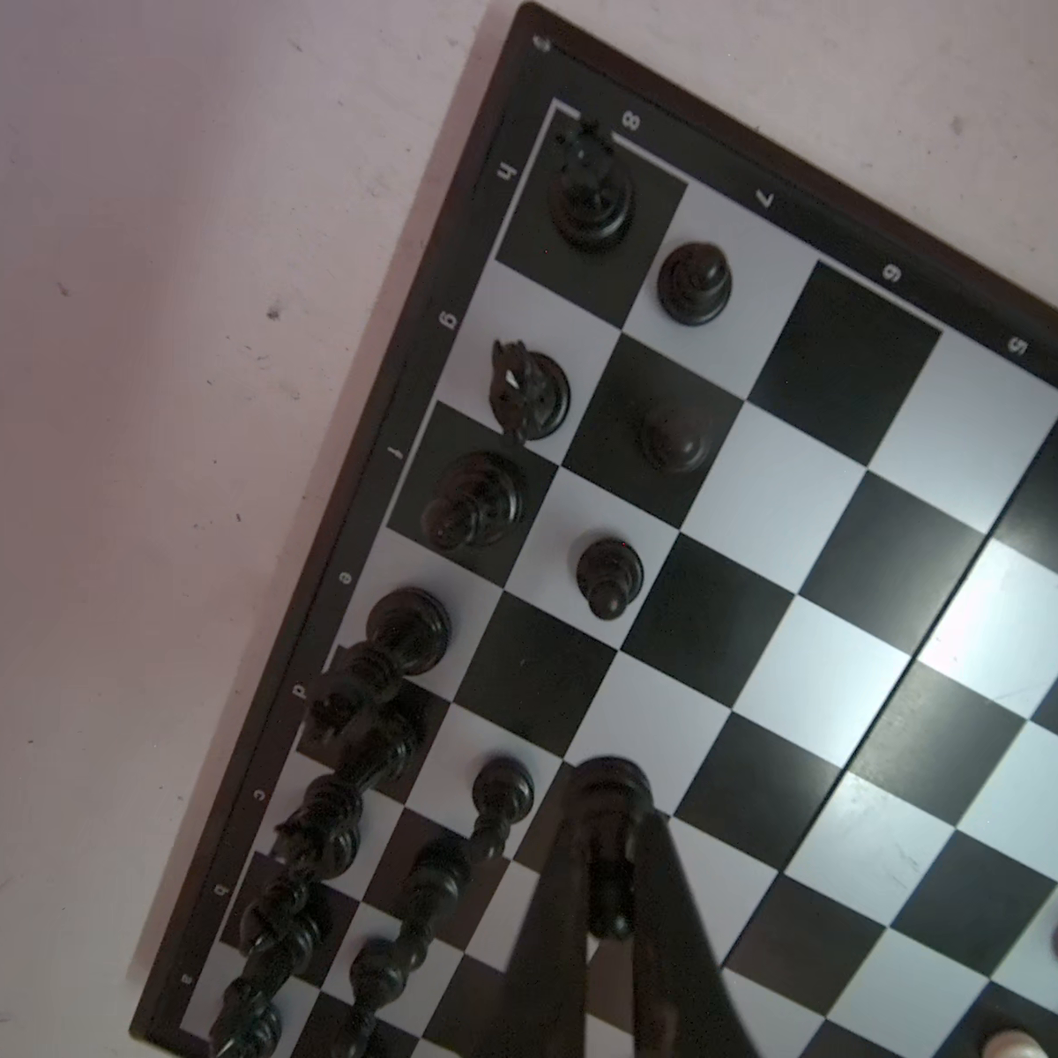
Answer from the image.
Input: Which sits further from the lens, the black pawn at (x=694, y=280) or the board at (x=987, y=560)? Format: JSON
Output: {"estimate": "board"}
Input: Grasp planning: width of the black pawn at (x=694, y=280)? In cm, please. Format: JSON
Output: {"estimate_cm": 1.6}
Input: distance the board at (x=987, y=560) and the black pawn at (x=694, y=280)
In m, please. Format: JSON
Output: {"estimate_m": 0.092}
